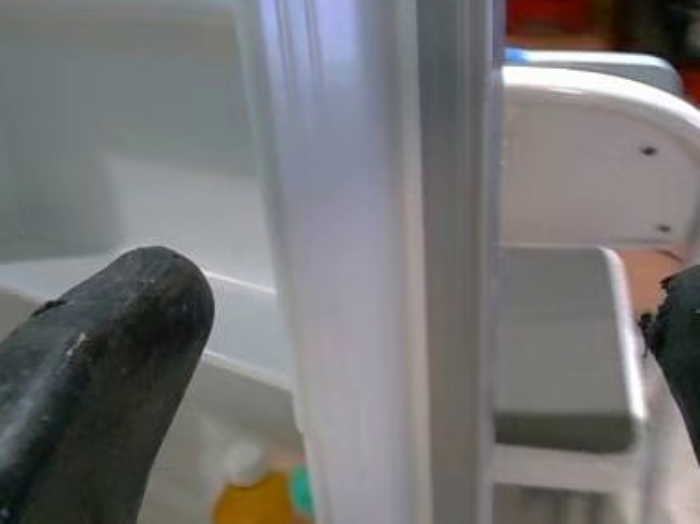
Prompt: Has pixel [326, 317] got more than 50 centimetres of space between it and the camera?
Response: No.

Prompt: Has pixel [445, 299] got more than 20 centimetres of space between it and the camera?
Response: Yes.

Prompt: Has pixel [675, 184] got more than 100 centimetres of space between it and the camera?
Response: No.

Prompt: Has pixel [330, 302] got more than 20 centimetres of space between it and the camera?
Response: Yes.

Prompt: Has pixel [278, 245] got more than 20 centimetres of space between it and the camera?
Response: Yes.

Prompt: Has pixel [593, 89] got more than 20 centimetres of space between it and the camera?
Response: Yes.

